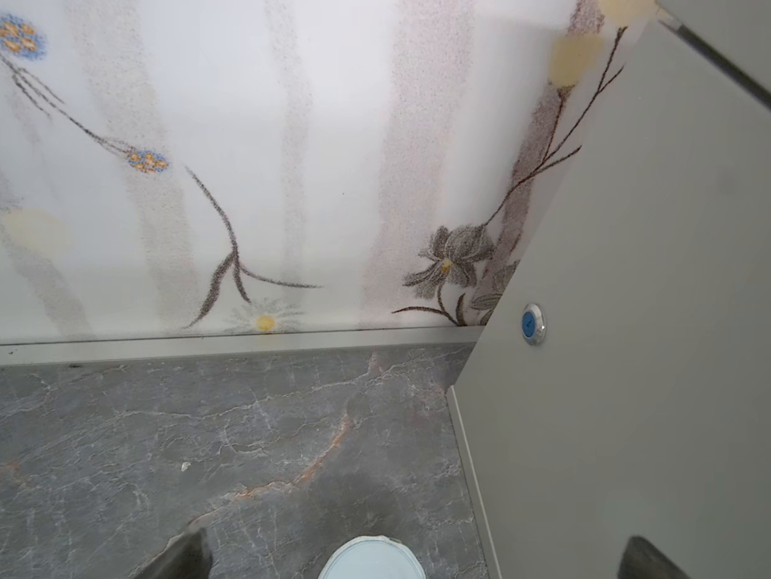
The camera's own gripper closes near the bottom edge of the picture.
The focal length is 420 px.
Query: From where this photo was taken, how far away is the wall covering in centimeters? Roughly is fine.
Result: 28 centimeters
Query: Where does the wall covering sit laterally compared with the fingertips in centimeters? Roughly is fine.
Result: left by 19 centimeters
